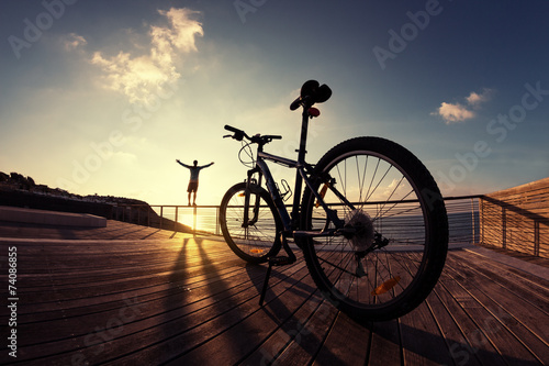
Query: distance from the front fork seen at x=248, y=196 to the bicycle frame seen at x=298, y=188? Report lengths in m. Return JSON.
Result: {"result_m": 0.86}
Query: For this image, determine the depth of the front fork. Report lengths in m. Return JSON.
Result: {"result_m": 2.56}
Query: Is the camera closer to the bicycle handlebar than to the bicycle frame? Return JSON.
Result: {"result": false}
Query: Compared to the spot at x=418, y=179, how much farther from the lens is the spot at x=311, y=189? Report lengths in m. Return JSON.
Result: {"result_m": 0.40}
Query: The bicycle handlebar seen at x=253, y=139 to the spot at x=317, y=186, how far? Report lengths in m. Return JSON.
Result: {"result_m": 0.87}
